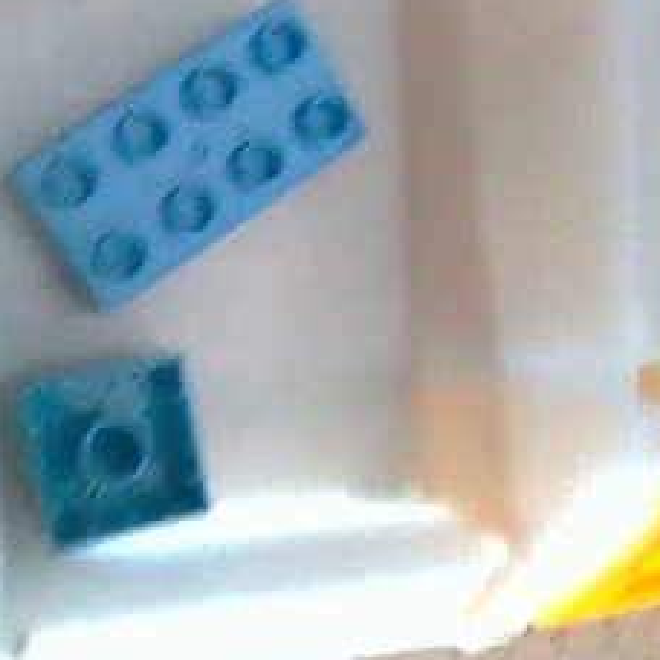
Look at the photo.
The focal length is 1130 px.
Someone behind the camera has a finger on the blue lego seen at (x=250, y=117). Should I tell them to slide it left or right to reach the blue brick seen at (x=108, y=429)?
left

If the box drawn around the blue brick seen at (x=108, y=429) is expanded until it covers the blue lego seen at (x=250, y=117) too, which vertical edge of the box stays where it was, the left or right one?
left

